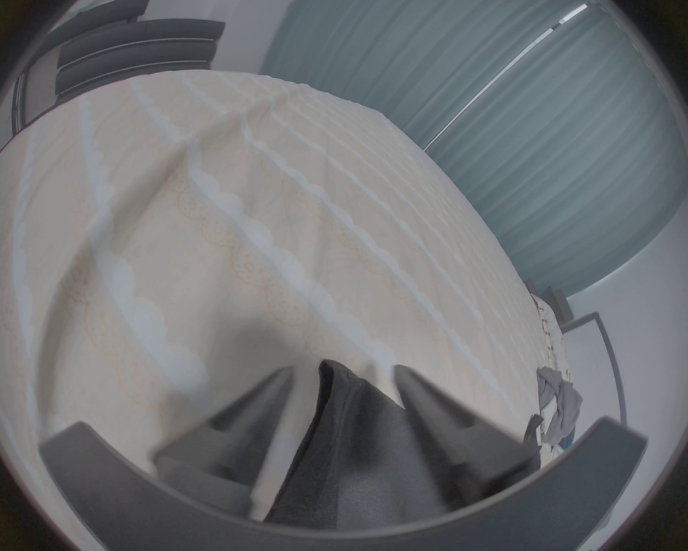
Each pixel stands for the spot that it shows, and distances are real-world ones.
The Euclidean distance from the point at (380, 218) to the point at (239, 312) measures 0.17 m.
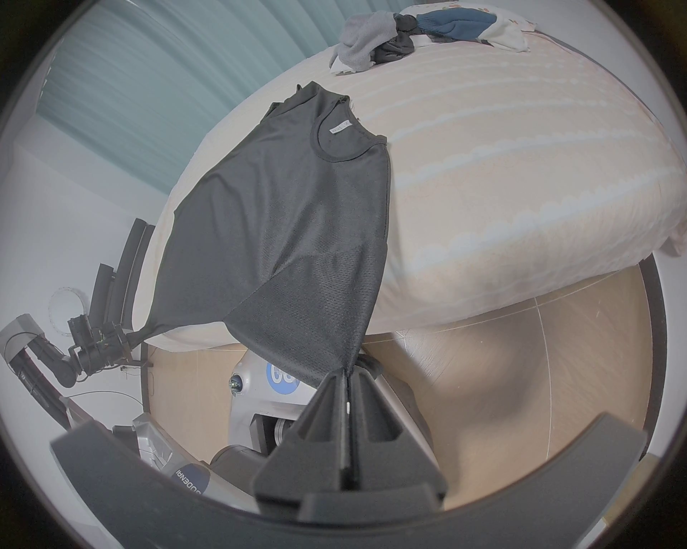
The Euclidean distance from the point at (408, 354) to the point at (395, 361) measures 0.04 m.
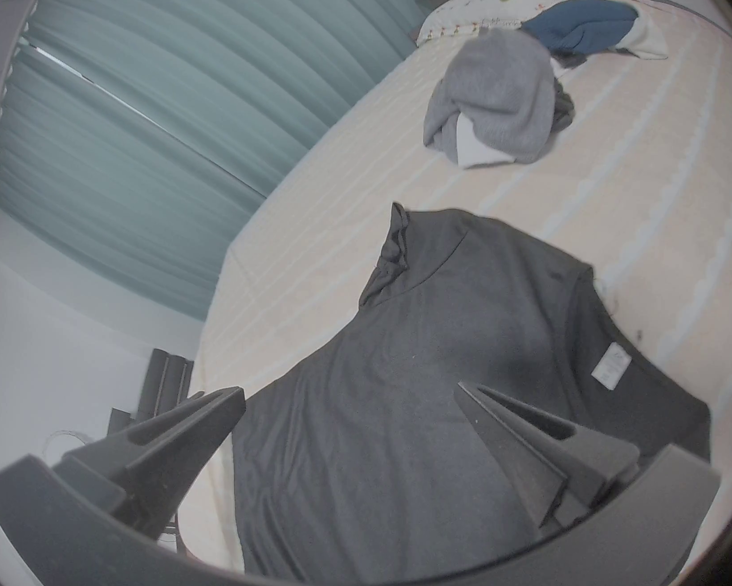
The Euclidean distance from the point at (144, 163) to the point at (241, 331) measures 1.42 m.
